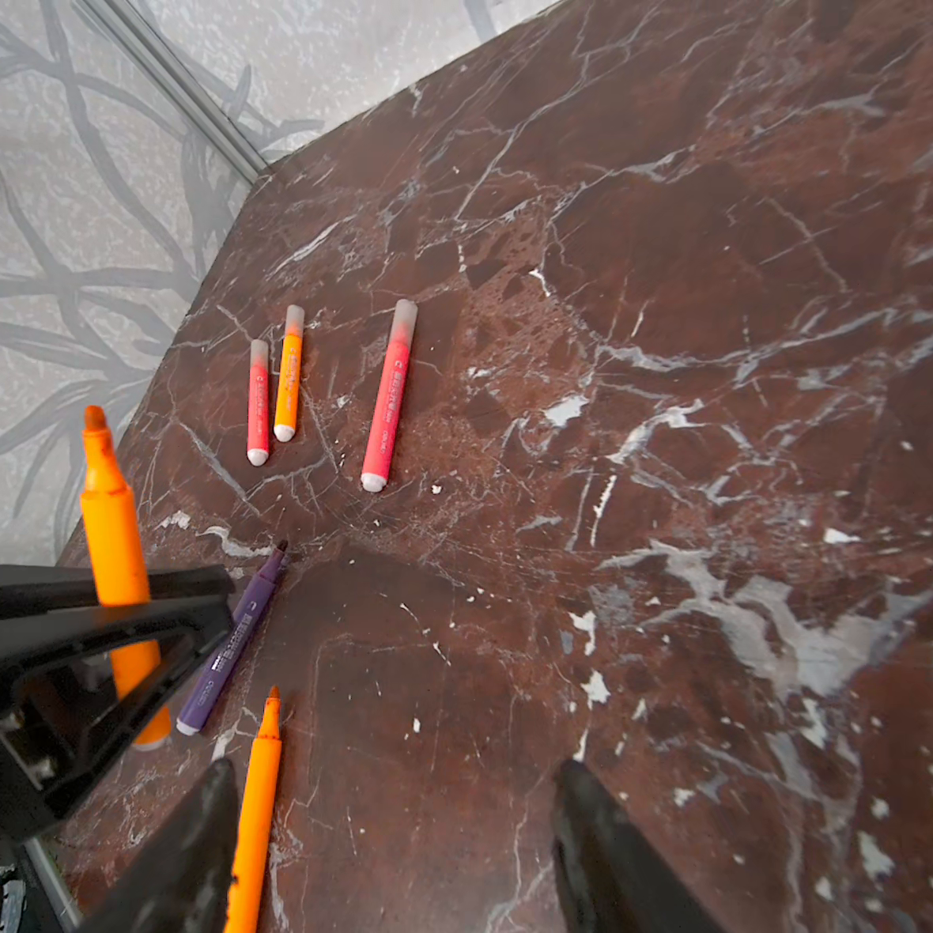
Which side of the orange pen seen at (115, 545) is the red-pink pen seen at (394, 370) not on, left or right?
Left.

If this scene were split into depth-ordered layers for compositing, would the layer for the purple pen seen at (258, 594) sit below the layer for the orange pen seen at (115, 545)?
Yes.

Were the red-pink pen seen at (394, 370) and the orange pen seen at (115, 545) swapped, would the camera then see the red-pink pen seen at (394, 370) to the right or left of the orange pen seen at (115, 545)?
Left.

